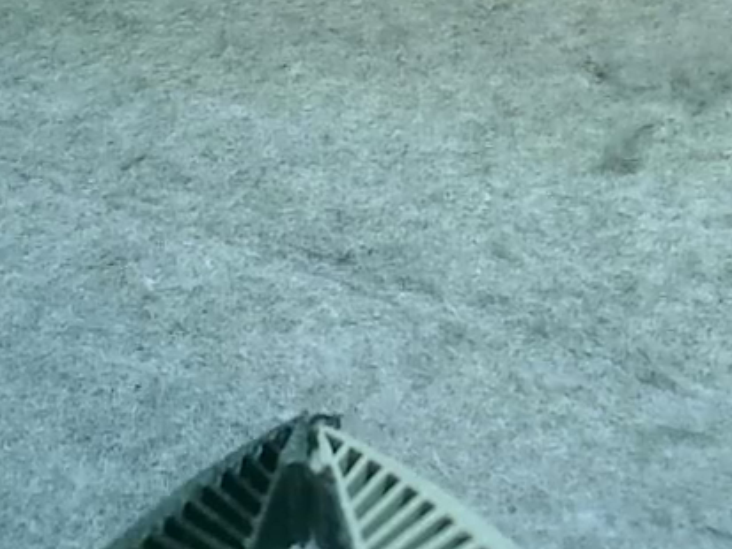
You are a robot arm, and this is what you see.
Operator: Distance from pixel <543, 222> to pixel <137, 461> (cm)? Leave out the unit.
Robot: 13.7
Operator: If I drew a straight line from pixel <699, 107> to pixel <351, 316>, how long would it be (cm)? Leave out the unit.
Robot: 13.9
Operator: What's the spatial distance between pixel <261, 326> and pixel <332, 351> (cm)? Leave out the unit.
Robot: 2.3
